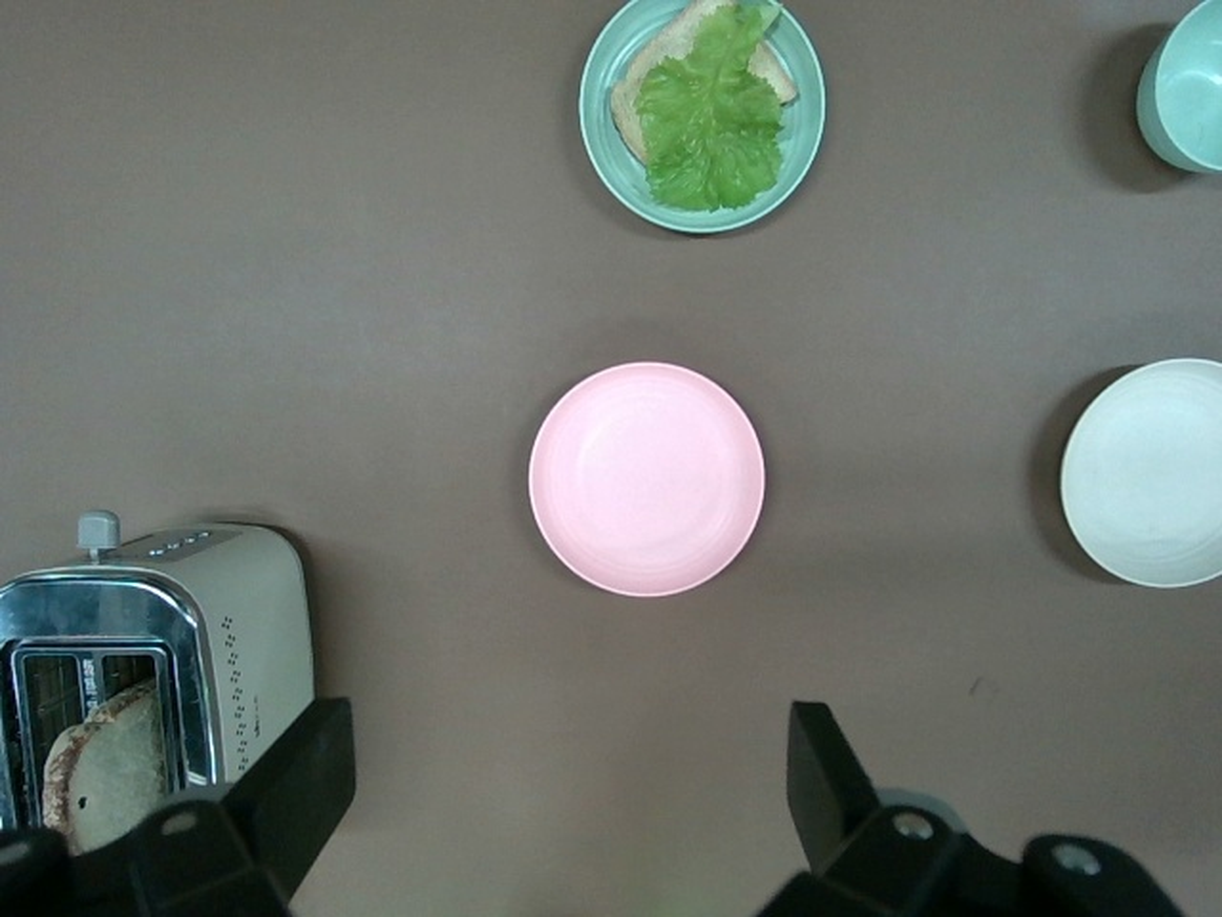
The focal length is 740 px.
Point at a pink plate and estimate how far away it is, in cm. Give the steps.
Position in the image: (646, 459)
Endpoints: (529, 479), (762, 479)
Apparent size = 762 - 529 = 233 px
Actual size ≈ 20.0 cm
Distance from the camera = focal length · actual size / apparent size = 740 · 20.0 / 233 = 63.5 cm
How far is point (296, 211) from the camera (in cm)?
62.8
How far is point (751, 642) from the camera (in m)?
0.675
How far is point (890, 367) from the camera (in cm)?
64.7
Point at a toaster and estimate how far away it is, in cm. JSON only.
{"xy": [188, 612], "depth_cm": 49.2}
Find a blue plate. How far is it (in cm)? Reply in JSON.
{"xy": [631, 29], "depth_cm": 60.0}
